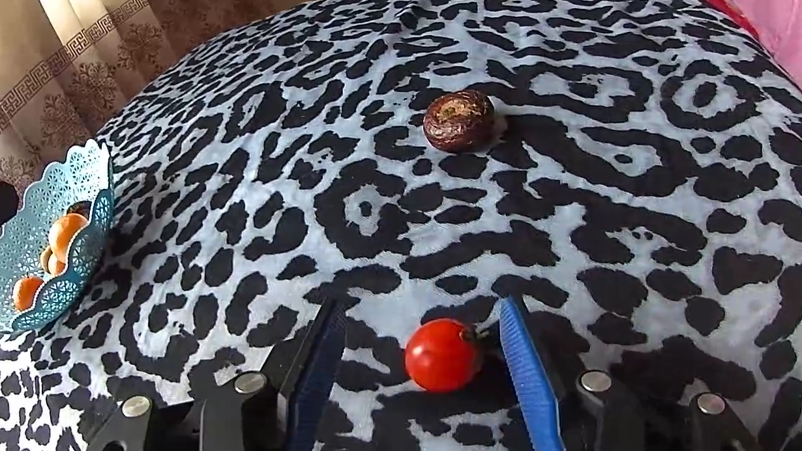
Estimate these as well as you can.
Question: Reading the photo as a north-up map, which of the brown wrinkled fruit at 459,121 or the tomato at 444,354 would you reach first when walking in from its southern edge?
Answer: The tomato.

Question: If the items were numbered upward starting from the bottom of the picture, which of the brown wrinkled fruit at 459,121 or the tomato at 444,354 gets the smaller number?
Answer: The tomato.

